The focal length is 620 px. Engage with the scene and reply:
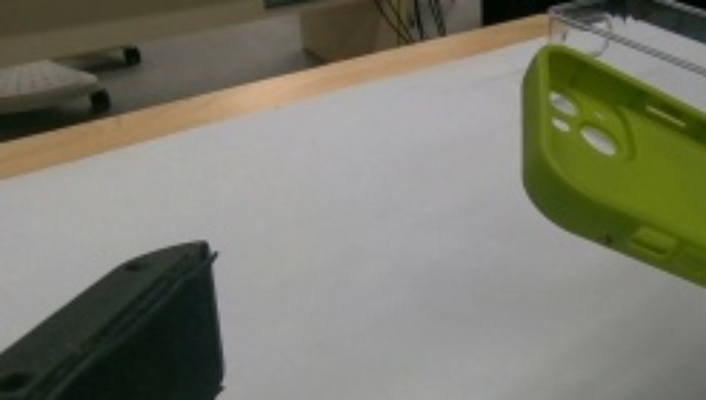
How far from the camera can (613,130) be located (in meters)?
0.190

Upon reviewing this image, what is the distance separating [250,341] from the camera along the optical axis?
0.276m

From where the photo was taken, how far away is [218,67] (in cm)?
214.5

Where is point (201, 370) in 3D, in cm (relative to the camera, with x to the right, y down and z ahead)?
(-2.0, 2.3, 8.7)

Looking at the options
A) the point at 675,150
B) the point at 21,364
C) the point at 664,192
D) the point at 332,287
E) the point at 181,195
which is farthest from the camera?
the point at 181,195

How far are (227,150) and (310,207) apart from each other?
3.57 inches

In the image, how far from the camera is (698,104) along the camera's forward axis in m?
0.338

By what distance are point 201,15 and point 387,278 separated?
4.314 ft

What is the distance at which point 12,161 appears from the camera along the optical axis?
460 millimetres

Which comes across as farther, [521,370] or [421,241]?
[421,241]

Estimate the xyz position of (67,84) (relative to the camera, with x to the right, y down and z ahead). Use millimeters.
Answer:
(-752, -307, 1790)

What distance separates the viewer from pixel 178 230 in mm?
349

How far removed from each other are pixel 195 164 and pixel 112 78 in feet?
5.993

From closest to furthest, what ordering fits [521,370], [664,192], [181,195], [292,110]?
[664,192] → [521,370] → [181,195] → [292,110]

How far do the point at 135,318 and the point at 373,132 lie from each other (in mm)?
365

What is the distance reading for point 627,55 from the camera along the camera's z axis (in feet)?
1.213

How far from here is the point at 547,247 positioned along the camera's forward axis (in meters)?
0.318

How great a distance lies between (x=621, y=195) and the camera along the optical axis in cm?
16.2

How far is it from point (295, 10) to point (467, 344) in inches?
56.51

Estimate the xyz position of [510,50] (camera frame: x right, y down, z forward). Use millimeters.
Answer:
(144, -137, 554)

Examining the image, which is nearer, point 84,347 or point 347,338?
point 84,347

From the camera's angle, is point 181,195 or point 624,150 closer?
point 624,150

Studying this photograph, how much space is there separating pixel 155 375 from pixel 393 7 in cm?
172.9
